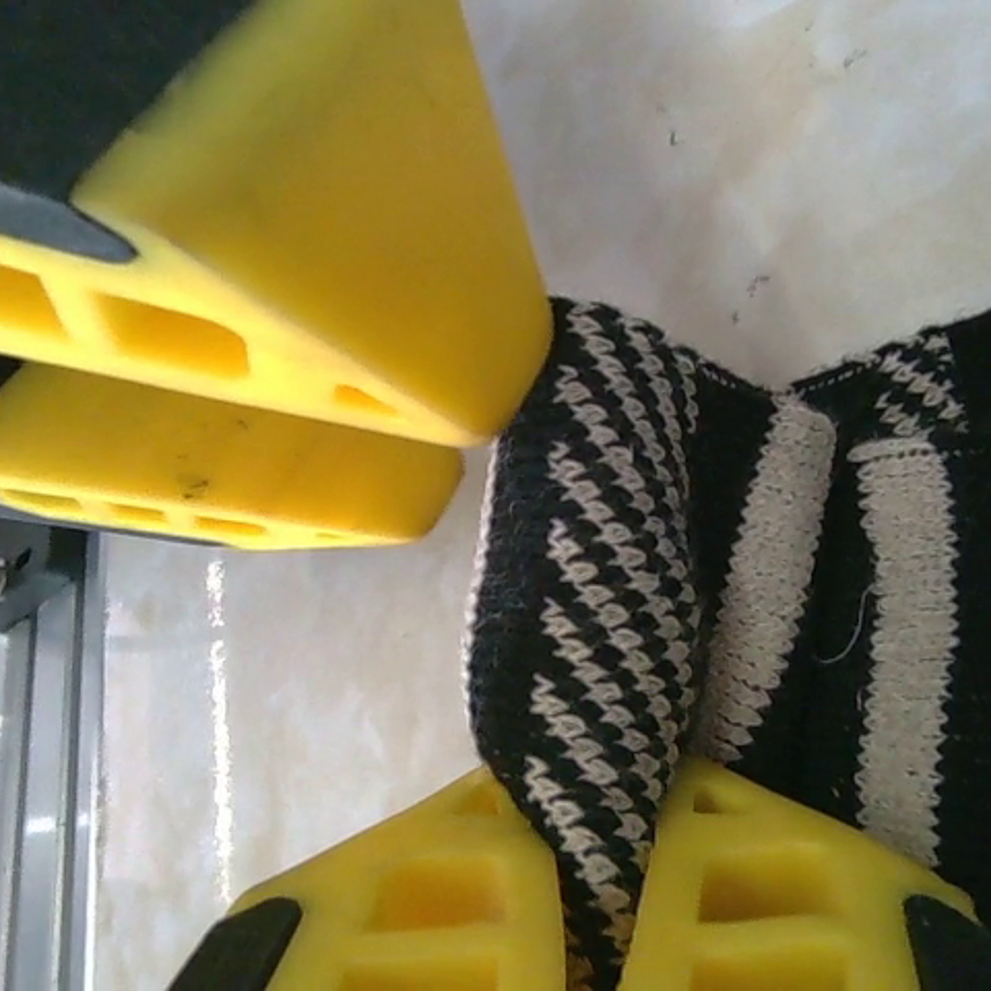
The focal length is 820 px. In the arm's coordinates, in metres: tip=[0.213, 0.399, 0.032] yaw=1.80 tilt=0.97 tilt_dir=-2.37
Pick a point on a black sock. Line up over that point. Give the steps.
Black sock: at (897, 620)
Going straight down, the gripper lands at: (670, 807)
Offset right in the image ≈ 0.035 m
Offset up in the image ≈ 0.019 m
Image right, in the arm's axes = (cos(yaw), sin(yaw)) = (cos(1.80), sin(1.80)) = (-0.227, 0.974)
Image up, in the arm's axes = (-sin(yaw), cos(yaw)) = (-0.974, -0.227)
Move = offset right * image right + offset up * image up = 0.035 * (-0.227, 0.974) + 0.019 * (-0.974, -0.227) = (-0.026, 0.030) m
New position = tip + move = (0.213, 0.399) + (-0.026, 0.030) = (0.187, 0.429) m
Length of the move = sqrt((-0.026)^2 + 0.030^2) = 0.040 m
Already lined up (within 0.02 m)? 0.040 >= 0.02, so no
